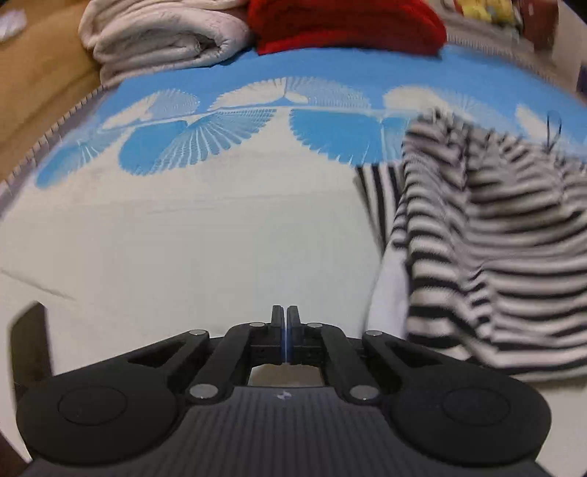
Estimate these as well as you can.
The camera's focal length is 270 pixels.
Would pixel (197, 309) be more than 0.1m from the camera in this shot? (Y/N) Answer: Y
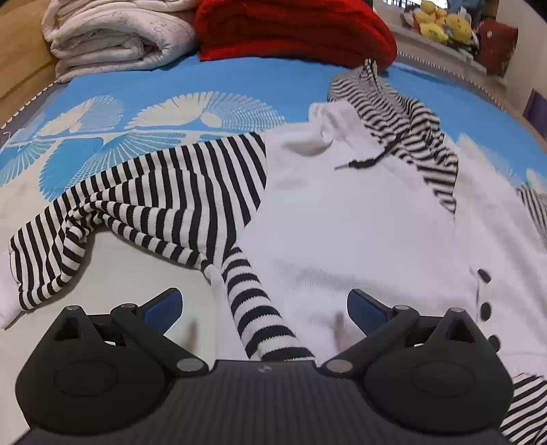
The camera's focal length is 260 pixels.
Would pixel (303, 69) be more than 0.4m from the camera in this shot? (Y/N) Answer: Y
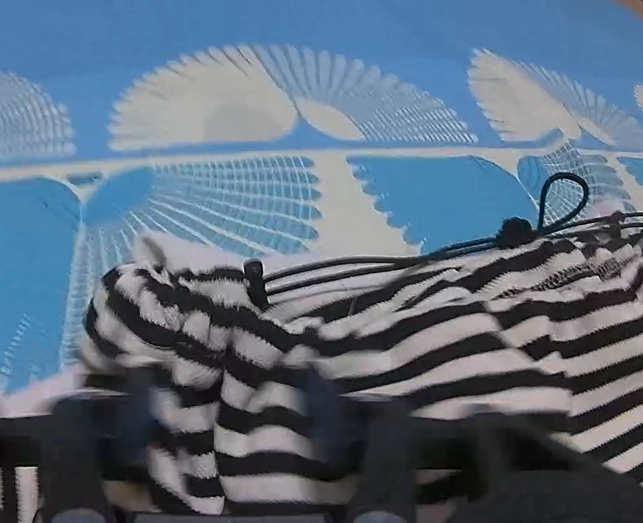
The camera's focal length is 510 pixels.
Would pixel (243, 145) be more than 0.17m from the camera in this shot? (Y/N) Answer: Y
